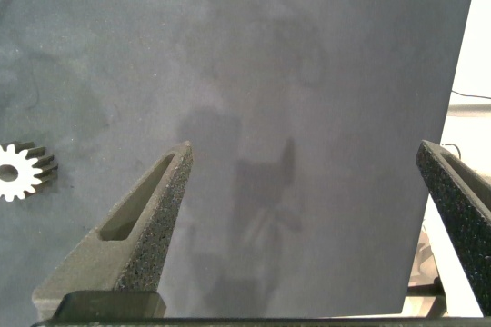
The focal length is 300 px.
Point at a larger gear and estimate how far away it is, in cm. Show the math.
Pixel: (17, 168)
Endpoints: (20, 143), (20, 198)
Span in pixels = 198 - 143 = 55 px
Actual span ~ 4.9 cm
Depth = focal length * actual span / span in pixels = 300 * 4.9 / 55 = 26.7 cm
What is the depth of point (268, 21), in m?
0.312
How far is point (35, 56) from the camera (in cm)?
26.8
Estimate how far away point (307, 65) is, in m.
0.330
